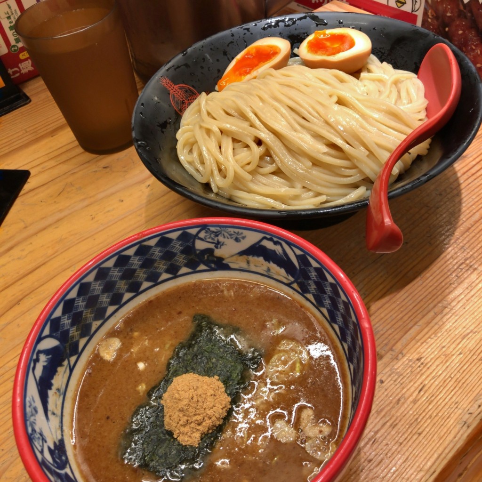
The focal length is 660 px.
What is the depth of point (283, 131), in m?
0.41
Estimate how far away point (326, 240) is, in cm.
38.8
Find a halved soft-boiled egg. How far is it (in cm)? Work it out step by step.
Location: (336, 49)
Edges: (298, 50), (370, 48)
Apparent size = sqrt((370 - 298)^2 + (50 - 48)^2) = 72 px
Actual size ≈ 4.9 cm
Distance = focal length * actual size / apparent size = 660 * 4.9 / 72 = 44.9 cm
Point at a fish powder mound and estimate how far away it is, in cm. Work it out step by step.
Location: (195, 406)
Edges: (174, 437), (214, 377)
Apparent size = sqrt((214 - 174)^2 + (437 - 377)^2) = 72 px
Actual size ≈ 3.2 cm
Distance = focal length * actual size / apparent size = 660 * 3.2 / 72 = 29.3 cm
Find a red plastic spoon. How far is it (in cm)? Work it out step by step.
Location: (438, 116)
Edges: (370, 250), (451, 51)
Apparent size = sqrt((451 - 370)^2 + (250 - 51)^2) = 215 px
Actual size ≈ 12.2 cm
Distance = focal length * actual size / apparent size = 660 * 12.2 / 215 = 37.5 cm
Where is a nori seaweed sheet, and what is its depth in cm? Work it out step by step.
Location: (198, 361)
Edges: (143, 468), (233, 326)
Apparent size = sqrt((233 - 143)^2 + (468 - 326)^2) = 168 px
Actual size ≈ 7.7 cm
Distance = focal length * actual size / apparent size = 660 * 7.7 / 168 = 30.2 cm
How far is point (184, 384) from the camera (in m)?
0.30
